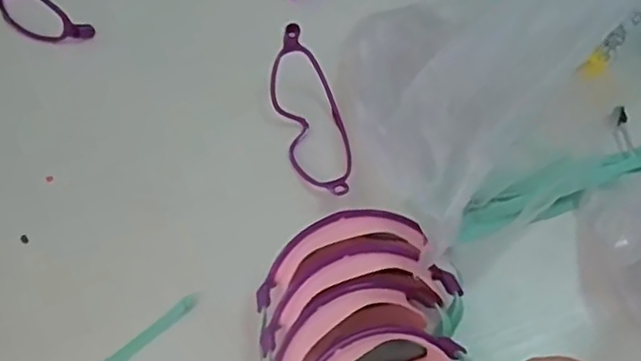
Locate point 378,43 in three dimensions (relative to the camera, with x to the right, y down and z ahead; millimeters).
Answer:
(52, -124, 592)

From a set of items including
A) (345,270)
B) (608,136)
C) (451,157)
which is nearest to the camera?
(451,157)

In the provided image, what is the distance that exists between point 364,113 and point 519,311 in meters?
0.211

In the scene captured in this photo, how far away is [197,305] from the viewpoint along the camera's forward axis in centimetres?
53.3

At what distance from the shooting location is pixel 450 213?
0.441m

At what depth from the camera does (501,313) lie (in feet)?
1.807

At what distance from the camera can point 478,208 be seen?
1.866ft

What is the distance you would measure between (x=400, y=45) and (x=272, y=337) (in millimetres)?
273

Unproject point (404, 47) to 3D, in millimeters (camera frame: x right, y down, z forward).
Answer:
(73, -116, 574)

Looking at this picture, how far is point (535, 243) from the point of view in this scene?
54.7 cm

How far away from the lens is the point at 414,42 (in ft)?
1.878

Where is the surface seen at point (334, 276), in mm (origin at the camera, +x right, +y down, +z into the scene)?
(10, 73, 496)

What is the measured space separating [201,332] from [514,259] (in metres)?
0.264

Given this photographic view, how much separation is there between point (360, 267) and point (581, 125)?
10.55 inches

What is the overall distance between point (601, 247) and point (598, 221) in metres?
0.021

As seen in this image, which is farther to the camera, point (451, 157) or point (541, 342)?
point (541, 342)

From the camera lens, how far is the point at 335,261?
19.62 inches

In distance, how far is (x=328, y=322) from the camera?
0.483m

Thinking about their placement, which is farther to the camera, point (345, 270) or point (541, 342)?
point (541, 342)

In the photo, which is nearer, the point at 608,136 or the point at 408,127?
the point at 408,127

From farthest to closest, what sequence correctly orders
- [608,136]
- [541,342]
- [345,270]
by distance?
[608,136]
[541,342]
[345,270]

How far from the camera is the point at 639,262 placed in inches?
20.05

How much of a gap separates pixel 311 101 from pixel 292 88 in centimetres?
2.2
